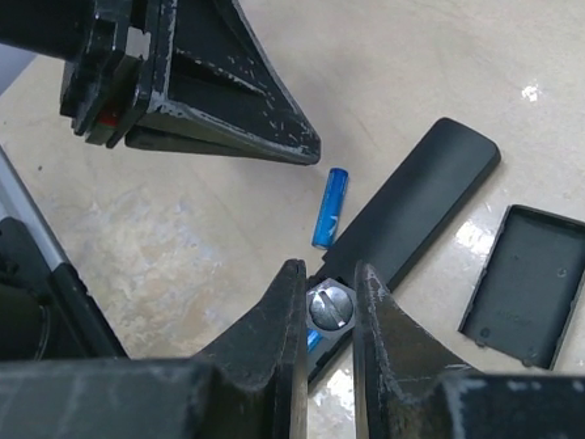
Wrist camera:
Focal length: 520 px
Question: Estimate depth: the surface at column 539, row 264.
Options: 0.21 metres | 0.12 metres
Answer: 0.21 metres

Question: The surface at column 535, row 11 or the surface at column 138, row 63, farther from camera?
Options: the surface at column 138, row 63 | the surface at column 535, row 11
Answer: the surface at column 535, row 11

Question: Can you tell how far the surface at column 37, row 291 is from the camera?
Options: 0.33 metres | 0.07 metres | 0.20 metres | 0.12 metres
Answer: 0.33 metres

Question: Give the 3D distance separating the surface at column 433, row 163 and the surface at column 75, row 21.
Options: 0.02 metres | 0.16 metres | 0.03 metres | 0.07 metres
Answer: 0.16 metres

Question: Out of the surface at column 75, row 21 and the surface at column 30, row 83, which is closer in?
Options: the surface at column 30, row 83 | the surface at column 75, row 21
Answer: the surface at column 75, row 21

